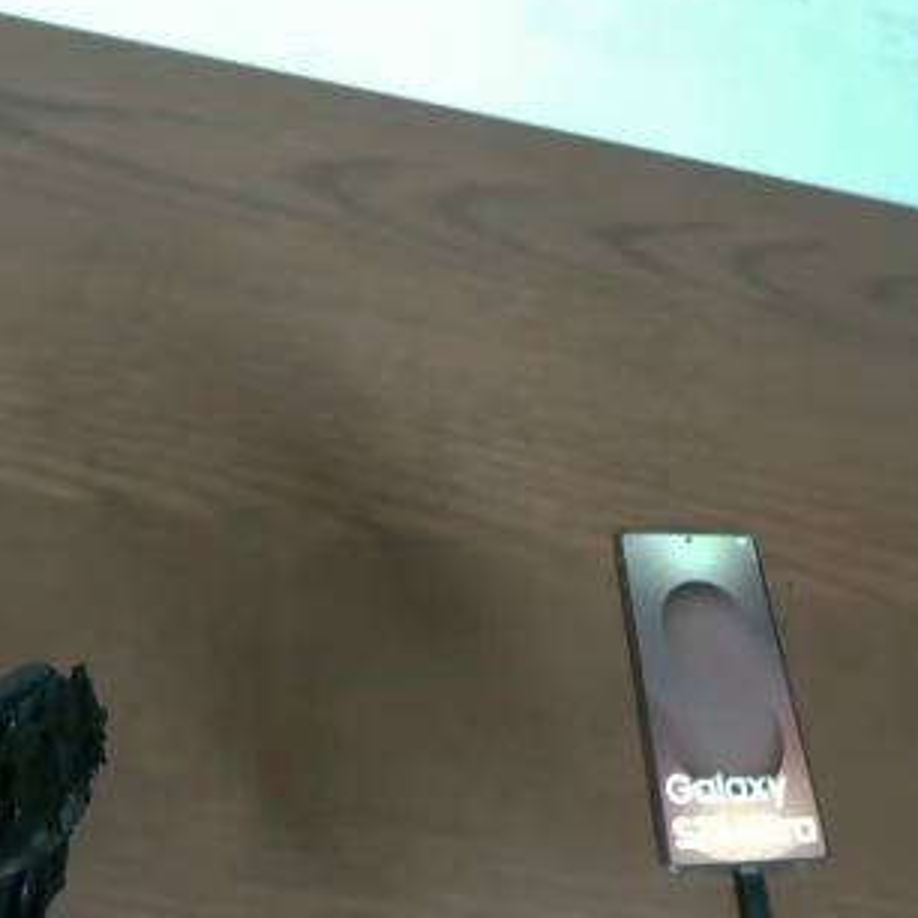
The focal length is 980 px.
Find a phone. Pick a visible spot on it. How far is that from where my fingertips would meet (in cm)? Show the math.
Where the fingertips would meet: pixel (522, 724), depth ≈ 9.5 cm
Phone: pixel (736, 796), depth ≈ 44.4 cm
Forward = object depth − fingertip depth = 44.4 − 9.5 = 34.9 cm
Right of the fingertips ≈ 9.4 cm
Down from the fingertips ≈ 15.7 cm
Distance = √(forward² + right² + down²) = √(34.9² + 9.4² + 15.7²) = 39.4 cm
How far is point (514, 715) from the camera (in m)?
0.44
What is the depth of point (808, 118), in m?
0.70
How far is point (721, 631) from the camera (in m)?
0.49
